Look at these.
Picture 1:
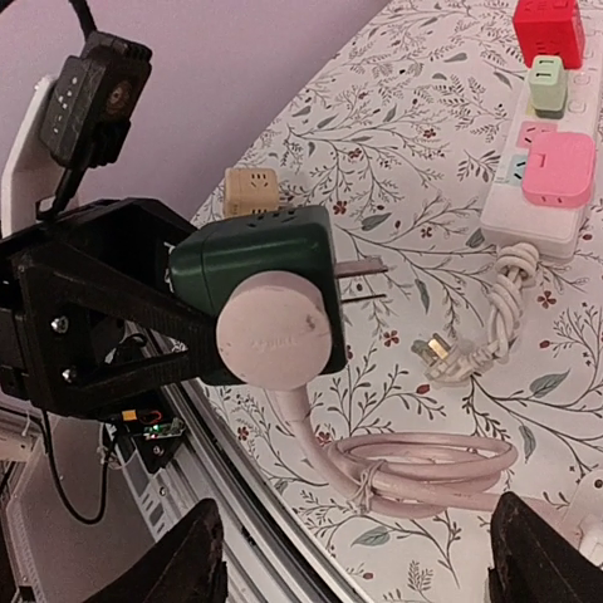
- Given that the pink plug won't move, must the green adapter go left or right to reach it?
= right
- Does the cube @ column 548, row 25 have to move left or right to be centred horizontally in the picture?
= left
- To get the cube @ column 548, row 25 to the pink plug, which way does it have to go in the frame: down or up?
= down
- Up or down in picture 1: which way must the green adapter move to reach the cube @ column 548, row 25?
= up
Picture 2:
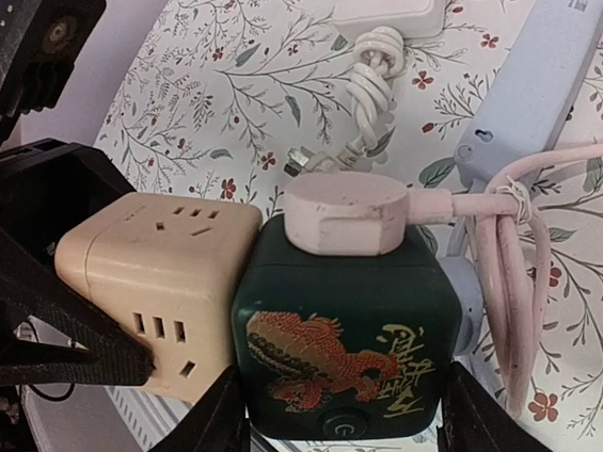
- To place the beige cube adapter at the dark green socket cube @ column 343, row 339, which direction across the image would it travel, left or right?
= right
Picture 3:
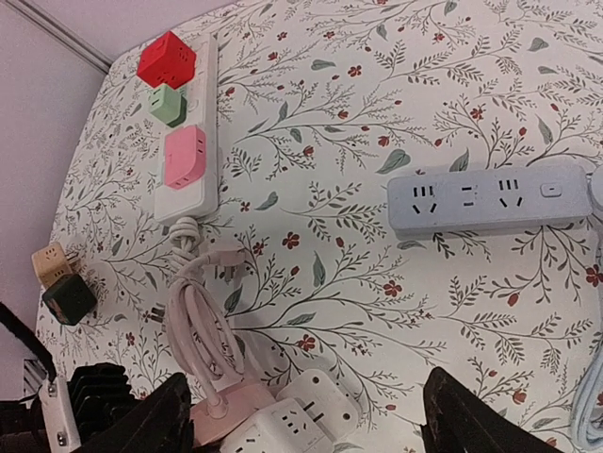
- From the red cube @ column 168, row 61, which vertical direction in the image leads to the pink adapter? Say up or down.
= down
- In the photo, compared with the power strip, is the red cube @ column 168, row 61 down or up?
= up
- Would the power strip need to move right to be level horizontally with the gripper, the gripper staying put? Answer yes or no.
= No
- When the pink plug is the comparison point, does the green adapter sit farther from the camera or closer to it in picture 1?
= closer
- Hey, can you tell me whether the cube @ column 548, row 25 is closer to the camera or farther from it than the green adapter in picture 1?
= farther
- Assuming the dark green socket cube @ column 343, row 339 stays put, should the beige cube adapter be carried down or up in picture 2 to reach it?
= down
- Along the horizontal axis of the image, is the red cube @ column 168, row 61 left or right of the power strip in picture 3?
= left
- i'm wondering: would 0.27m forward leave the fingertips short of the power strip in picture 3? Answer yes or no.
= No
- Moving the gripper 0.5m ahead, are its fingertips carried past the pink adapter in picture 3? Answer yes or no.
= Yes
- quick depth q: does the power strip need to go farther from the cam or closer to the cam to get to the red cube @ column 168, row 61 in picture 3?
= farther
